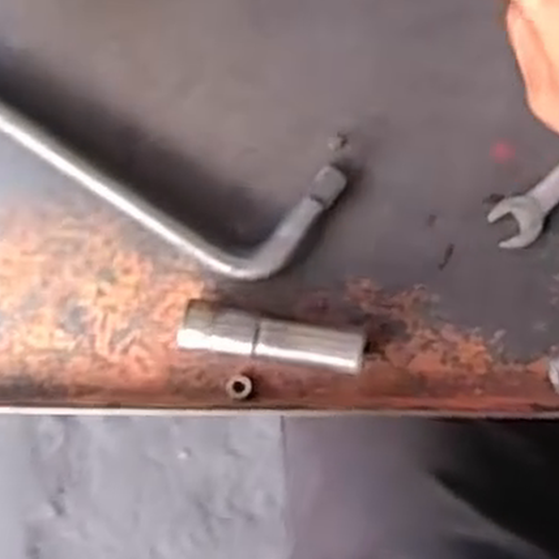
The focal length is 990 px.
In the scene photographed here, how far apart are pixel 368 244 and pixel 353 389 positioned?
0.063 m

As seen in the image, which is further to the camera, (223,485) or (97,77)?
(223,485)

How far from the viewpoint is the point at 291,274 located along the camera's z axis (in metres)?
0.426

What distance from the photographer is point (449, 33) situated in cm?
40.2

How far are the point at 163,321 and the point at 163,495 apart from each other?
47.9 centimetres

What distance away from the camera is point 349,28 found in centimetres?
41.3

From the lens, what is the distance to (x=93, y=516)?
0.894 m

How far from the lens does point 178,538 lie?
2.909ft

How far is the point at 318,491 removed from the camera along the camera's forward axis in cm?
58.8

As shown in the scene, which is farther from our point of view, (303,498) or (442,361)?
(303,498)

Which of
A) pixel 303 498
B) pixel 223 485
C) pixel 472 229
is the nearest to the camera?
pixel 472 229

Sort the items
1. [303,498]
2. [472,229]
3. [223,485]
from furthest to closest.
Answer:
[223,485], [303,498], [472,229]

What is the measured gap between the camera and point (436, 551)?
1.758 ft

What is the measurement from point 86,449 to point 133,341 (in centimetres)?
47.0

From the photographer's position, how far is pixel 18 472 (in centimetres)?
90.0

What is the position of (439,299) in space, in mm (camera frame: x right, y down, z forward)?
(68, 9, 417)

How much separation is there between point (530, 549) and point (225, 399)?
198 millimetres

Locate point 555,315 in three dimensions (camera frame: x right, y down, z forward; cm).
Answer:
(11.8, 1.5, 41.2)

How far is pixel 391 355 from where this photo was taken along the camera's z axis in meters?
0.421

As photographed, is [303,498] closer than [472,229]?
No

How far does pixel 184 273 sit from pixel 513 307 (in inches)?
5.60

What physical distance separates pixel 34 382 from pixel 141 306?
0.193 feet

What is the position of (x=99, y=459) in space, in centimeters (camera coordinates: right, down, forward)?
(-15.4, 15.5, 88.3)
